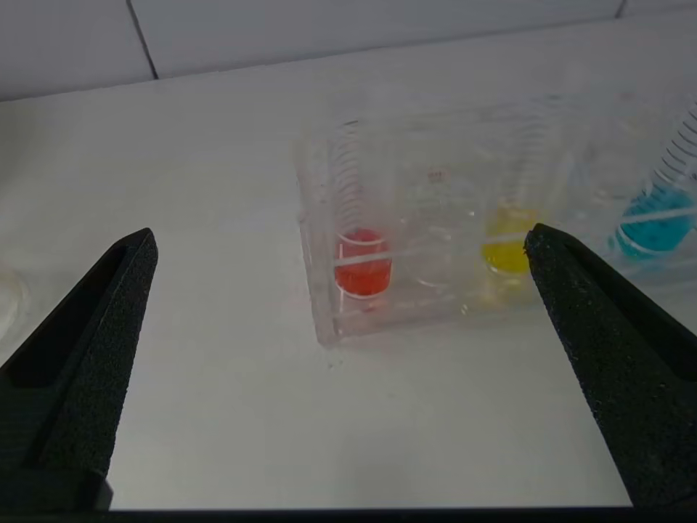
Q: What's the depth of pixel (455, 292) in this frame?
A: 10.6 inches.
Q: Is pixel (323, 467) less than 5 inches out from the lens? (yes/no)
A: No.
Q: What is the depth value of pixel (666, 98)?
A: 14.3 inches.
